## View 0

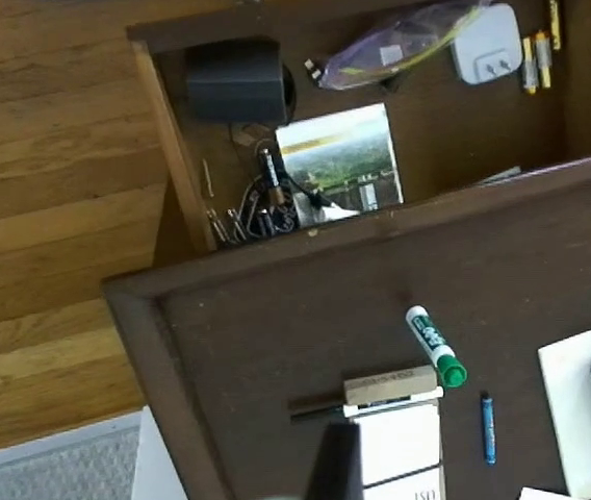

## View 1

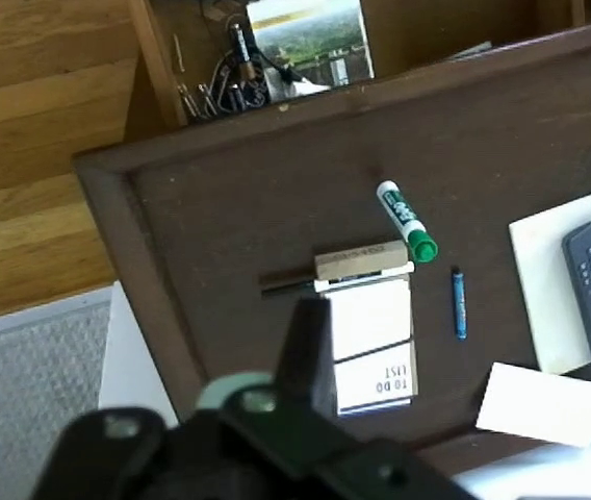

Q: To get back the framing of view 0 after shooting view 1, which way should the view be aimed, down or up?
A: up
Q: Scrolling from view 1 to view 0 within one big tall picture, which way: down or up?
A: up
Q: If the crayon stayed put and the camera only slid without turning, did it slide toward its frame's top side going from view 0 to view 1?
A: no
